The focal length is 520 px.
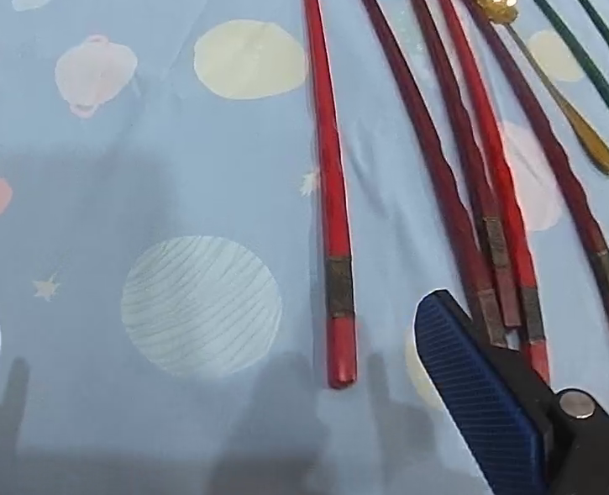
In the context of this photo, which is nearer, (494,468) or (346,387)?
(494,468)

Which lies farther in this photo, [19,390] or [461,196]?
[461,196]

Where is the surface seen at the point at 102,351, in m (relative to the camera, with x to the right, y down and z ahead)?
(-0.058, 0.033, 0.144)

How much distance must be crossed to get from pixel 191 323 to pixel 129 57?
4.53 inches

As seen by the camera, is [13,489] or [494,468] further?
[13,489]

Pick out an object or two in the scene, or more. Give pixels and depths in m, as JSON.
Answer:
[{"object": "gold flower spoon", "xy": [547, 74], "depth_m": 0.219}]

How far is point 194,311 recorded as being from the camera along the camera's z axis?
154mm

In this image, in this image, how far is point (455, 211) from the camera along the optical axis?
0.178 metres

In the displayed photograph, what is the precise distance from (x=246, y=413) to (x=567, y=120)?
17.9 centimetres

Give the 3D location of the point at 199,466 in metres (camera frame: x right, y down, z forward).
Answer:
(-0.026, 0.062, 0.134)

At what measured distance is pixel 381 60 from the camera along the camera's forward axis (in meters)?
0.209

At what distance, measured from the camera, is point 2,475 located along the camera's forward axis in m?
0.123

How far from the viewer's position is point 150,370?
14.4 cm

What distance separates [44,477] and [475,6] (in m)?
0.266

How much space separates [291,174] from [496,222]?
0.250 ft

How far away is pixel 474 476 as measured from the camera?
141 mm

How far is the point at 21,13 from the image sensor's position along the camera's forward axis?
200 mm

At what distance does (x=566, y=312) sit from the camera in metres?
0.167
